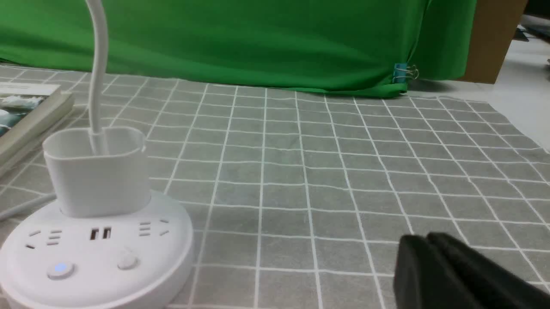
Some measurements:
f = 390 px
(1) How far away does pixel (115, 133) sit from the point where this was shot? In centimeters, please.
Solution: Close to 31.1 cm.
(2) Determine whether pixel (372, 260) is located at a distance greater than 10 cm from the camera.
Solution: yes
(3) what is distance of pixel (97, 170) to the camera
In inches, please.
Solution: About 11.3 in from the camera.
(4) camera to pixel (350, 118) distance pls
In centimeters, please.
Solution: Somewhere near 57.4 cm.
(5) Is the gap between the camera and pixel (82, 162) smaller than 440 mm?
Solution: yes
